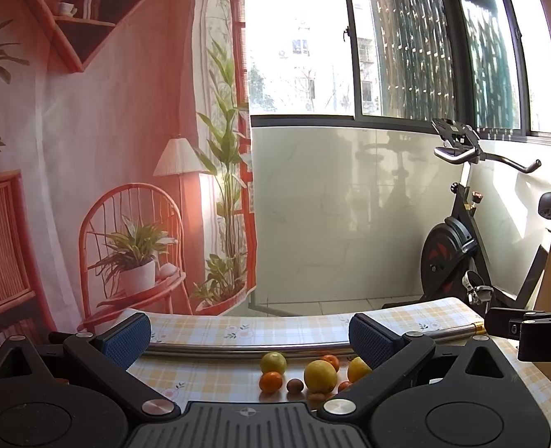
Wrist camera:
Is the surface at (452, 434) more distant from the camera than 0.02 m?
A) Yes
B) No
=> A
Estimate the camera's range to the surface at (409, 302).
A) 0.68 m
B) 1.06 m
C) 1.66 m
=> C
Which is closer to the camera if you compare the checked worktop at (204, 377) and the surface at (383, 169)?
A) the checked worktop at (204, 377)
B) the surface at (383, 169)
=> A
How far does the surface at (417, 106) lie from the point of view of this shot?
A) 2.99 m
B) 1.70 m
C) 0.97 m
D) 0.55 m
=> B
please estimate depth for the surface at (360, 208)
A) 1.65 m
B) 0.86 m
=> A
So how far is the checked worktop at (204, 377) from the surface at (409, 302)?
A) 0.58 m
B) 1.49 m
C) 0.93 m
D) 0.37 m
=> B
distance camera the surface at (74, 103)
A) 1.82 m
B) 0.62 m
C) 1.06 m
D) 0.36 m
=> B
